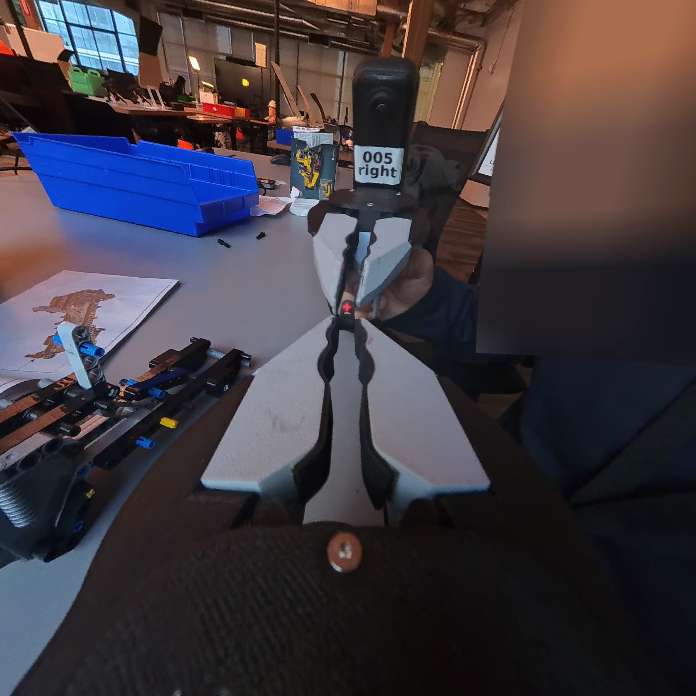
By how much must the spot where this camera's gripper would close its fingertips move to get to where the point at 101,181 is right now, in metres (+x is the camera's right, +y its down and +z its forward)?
(-0.380, -0.241, 0.298)

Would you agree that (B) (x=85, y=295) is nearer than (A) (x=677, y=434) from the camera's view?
No

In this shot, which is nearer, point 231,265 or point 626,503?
point 626,503

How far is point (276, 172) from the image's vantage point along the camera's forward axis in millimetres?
1152

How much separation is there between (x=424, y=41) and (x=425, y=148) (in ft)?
9.192

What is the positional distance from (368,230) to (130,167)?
0.421 metres

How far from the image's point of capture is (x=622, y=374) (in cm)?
19.3

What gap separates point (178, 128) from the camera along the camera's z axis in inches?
124.41

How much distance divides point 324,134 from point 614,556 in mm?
888

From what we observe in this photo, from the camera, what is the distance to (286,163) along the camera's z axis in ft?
4.385

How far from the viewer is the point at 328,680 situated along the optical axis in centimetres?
3.8

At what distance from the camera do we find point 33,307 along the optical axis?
27.9 centimetres

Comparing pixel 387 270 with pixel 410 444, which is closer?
pixel 410 444

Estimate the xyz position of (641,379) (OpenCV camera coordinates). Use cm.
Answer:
(18.4, 2.0, 18.3)

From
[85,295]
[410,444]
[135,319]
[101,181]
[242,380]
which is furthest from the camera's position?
[101,181]

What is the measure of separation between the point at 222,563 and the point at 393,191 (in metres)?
0.271

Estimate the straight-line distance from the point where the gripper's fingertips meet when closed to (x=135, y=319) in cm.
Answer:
24.6

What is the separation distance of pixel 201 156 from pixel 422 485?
0.735 meters

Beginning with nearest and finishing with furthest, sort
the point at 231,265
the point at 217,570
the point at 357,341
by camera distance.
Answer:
1. the point at 217,570
2. the point at 357,341
3. the point at 231,265

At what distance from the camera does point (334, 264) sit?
16.3 cm

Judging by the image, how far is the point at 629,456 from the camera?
173mm

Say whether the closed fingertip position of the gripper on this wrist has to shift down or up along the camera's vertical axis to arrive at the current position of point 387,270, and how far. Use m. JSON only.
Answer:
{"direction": "up", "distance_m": 0.030}

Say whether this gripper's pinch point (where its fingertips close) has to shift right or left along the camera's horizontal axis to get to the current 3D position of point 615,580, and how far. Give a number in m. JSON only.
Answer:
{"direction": "right", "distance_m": 0.149}

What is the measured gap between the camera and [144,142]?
57.9 centimetres

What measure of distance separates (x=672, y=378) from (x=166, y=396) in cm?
30.7

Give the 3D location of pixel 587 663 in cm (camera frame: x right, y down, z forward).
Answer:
(3.2, 4.2, 3.9)

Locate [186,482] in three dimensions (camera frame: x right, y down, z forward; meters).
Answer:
(-0.036, 0.030, 0.064)
